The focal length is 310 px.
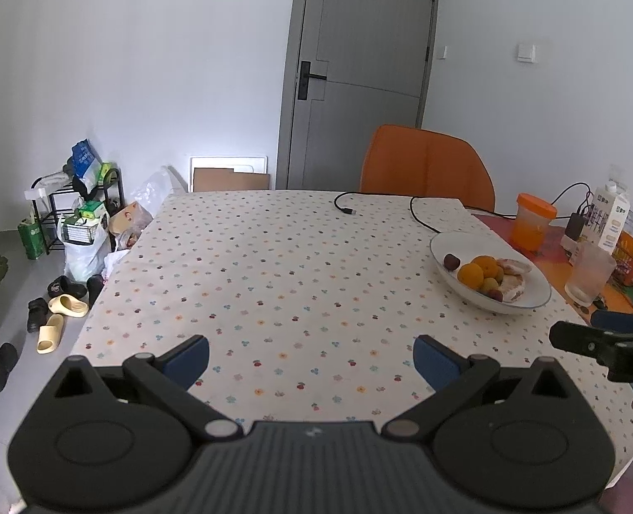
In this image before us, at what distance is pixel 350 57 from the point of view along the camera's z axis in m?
1.524

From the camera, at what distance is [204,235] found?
0.465 metres

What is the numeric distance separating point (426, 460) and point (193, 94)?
188.7 centimetres

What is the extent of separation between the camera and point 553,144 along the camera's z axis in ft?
2.809

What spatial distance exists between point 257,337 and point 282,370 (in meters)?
0.048

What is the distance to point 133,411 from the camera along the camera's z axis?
0.185 feet

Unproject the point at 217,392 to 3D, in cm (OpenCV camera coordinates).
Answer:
(-8.4, 11.5, 23.5)

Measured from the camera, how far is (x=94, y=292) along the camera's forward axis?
134.9 cm

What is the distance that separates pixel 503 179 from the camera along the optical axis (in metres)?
1.159

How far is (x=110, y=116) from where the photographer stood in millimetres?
1423

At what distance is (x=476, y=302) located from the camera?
14.08 inches

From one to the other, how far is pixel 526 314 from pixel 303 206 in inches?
17.30

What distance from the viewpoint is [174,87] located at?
4.753ft

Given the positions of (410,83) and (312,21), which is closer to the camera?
(312,21)

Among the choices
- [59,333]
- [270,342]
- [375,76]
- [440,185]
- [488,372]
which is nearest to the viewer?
[488,372]

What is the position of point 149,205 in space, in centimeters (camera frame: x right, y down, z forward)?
(-92.2, -28.7, 152.1)

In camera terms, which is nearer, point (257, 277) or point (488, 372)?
point (488, 372)

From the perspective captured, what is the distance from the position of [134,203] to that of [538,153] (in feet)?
6.612

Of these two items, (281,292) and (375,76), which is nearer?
(281,292)

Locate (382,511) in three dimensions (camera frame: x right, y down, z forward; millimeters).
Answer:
(11, 40, 36)

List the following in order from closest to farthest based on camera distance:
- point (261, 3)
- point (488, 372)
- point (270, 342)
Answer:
point (488, 372) < point (270, 342) < point (261, 3)

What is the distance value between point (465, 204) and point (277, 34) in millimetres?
1373

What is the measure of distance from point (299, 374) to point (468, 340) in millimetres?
198
